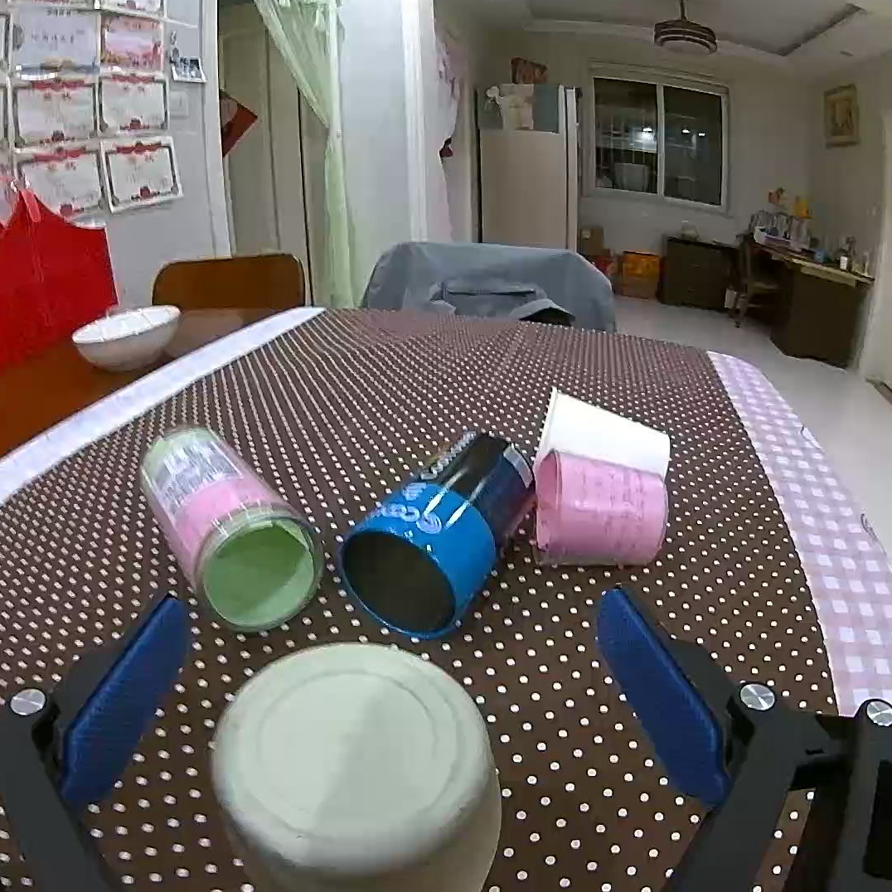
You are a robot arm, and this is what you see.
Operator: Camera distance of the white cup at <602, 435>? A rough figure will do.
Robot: Maybe 30 cm.
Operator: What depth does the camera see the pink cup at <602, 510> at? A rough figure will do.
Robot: The camera is 25 cm from the pink cup at <602, 510>.
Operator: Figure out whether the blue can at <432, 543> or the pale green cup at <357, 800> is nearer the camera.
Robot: I'd say the pale green cup.
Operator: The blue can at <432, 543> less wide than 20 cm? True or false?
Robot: True
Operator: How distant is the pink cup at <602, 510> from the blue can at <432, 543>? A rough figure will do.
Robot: Roughly 10 cm in a straight line.
